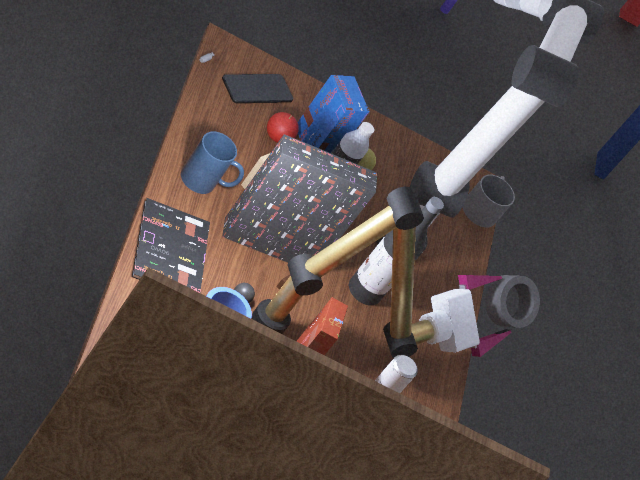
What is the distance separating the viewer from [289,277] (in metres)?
3.73

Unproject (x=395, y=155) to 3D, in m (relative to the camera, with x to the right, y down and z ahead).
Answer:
(0.167, -0.187, 4.310)

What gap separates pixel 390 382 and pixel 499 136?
1.727ft

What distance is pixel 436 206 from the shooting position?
3.80m

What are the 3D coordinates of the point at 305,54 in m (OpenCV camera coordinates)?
(-0.040, -0.511, 5.380)

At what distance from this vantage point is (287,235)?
389.4cm

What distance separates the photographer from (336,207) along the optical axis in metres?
3.82

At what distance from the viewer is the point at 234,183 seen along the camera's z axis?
3.95m

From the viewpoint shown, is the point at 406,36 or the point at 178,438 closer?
the point at 178,438

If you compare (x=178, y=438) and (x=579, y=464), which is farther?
(x=579, y=464)

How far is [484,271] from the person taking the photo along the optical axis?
4.21 m

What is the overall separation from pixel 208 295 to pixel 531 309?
2.341 feet

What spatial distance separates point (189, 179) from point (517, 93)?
2.271 feet

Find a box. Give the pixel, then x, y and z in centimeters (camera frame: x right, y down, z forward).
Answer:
(333,113), at (2.8, -26.5, 408.9)

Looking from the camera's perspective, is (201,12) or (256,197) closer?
(256,197)

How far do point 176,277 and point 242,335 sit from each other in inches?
21.76

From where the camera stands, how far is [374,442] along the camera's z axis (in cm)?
336.9

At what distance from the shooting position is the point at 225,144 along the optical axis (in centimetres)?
394.4
